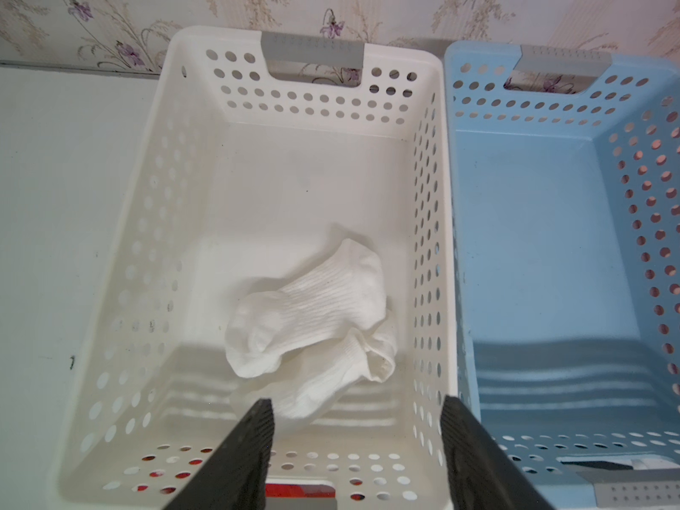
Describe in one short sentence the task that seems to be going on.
The gripper seems to be picking up or placing fabric items in a basket.
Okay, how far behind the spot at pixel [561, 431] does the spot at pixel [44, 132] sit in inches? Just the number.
3.1
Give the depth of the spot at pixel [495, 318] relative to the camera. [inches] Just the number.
9.8
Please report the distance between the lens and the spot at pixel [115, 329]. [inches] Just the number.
7.1
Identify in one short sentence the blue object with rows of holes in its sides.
It is a plastic basket.
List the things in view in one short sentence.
In view are a white basket holding crumpled white fabric, a blue basket, a pale surface, floral wallpaper and two dark gripper fingers.
